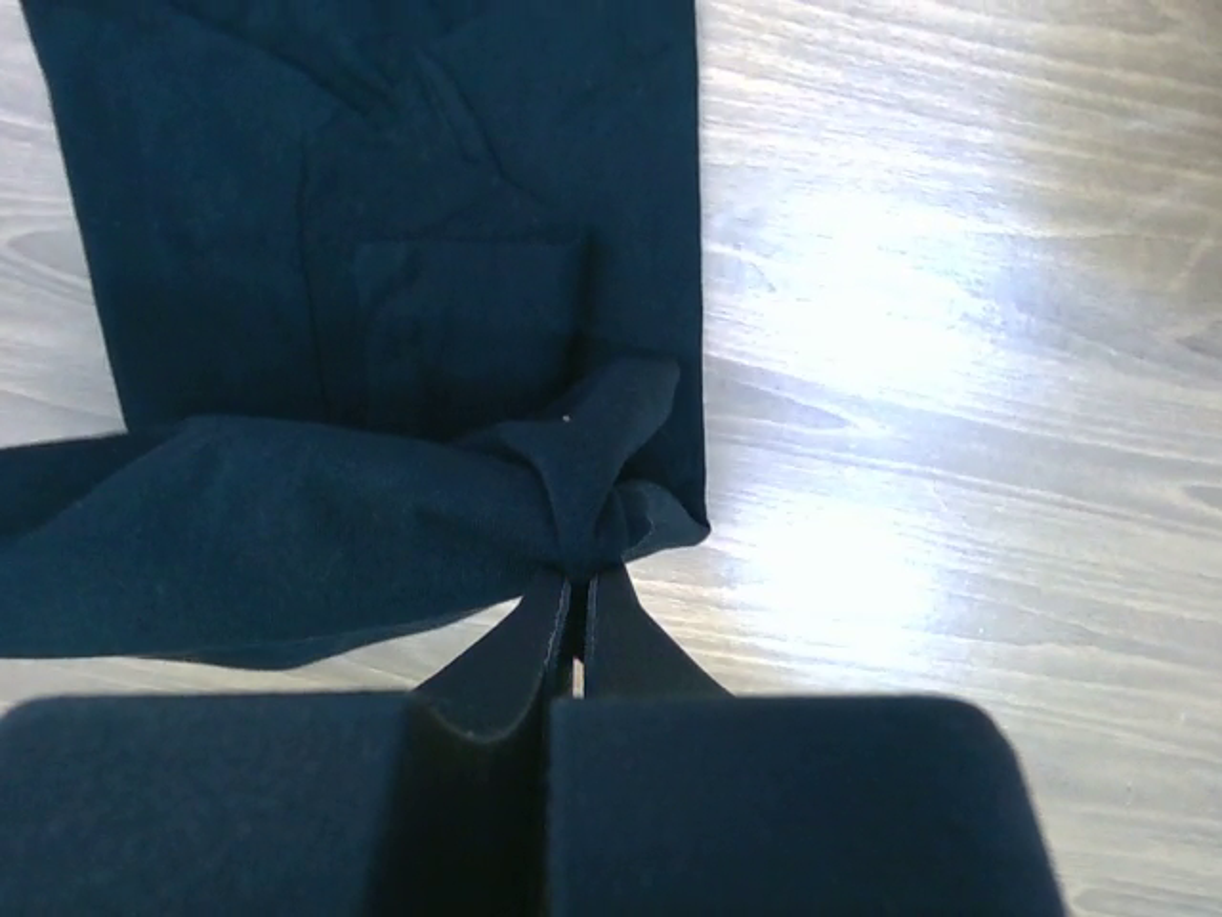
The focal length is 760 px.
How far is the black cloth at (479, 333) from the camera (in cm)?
30.7
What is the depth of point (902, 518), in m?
0.326
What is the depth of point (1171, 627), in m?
0.335
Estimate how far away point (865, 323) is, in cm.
30.5
